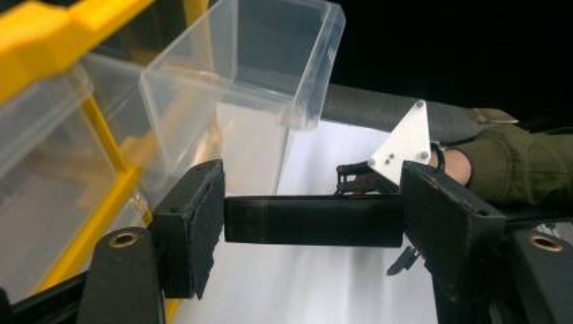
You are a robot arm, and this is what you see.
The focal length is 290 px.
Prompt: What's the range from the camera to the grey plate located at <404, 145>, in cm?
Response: It's roughly 28.8 cm from the lens.

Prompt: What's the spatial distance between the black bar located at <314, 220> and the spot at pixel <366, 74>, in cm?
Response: 152.2 cm

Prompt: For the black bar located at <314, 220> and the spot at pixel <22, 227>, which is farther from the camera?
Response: The spot at pixel <22, 227> is further.

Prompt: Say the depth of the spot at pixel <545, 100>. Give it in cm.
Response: I'd say 143.1 cm.

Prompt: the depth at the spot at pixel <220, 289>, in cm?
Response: Roughly 35.2 cm from the viewpoint.

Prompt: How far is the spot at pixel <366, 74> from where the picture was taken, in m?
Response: The camera is 1.477 m from the spot at pixel <366, 74>.

